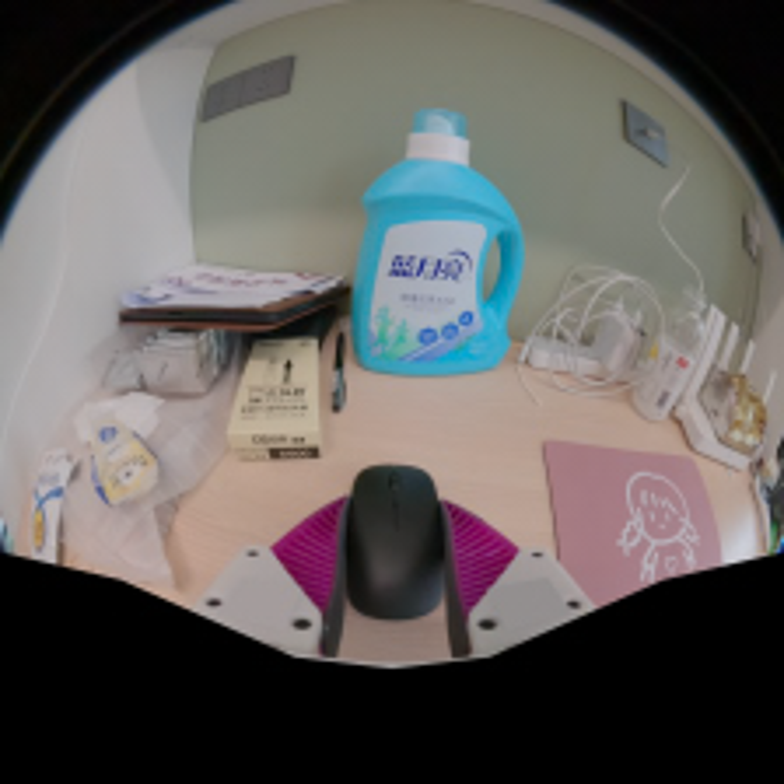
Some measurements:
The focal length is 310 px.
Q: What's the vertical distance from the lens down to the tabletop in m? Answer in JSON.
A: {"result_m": 0.189}
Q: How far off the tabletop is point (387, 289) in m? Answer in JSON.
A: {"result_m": 0.096}
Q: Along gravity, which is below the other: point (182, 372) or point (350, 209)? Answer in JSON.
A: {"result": "point (182, 372)"}
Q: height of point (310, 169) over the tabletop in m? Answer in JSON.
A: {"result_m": 0.220}
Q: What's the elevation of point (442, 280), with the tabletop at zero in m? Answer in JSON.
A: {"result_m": 0.109}
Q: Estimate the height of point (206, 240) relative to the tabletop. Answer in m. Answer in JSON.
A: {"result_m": 0.124}
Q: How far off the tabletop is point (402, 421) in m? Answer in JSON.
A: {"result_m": 0.000}
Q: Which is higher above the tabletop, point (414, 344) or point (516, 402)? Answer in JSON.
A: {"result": "point (414, 344)"}
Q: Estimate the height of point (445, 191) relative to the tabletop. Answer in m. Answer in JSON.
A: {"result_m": 0.192}
